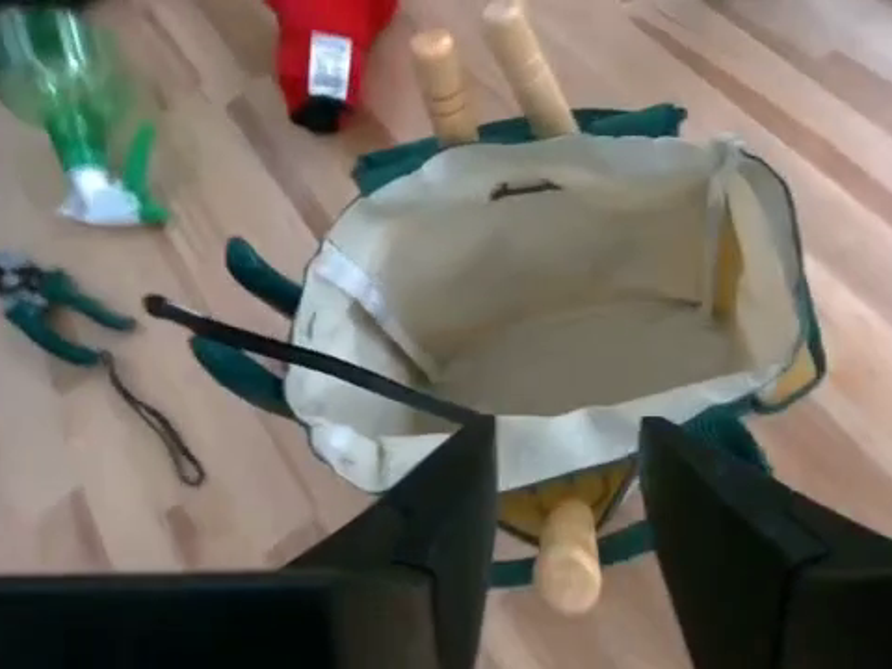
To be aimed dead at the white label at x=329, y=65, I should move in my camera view up.
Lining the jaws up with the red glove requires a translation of 141 millimetres to the left and 108 millimetres up.
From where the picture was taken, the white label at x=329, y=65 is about 400 millimetres away.
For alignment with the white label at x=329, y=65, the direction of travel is left.
